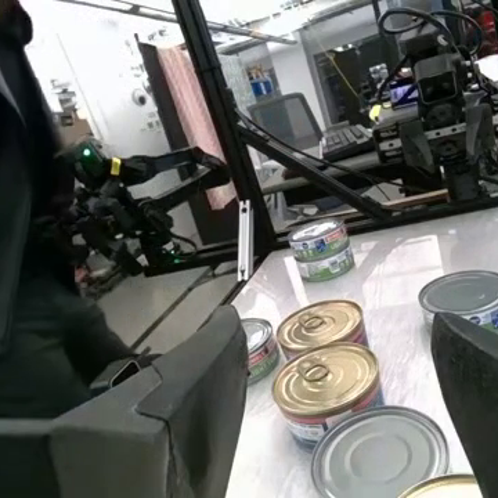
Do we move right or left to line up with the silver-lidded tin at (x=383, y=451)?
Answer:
Right
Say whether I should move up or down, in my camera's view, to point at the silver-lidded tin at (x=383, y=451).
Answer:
Down
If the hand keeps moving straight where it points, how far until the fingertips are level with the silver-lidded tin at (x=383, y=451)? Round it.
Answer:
About 12 centimeters
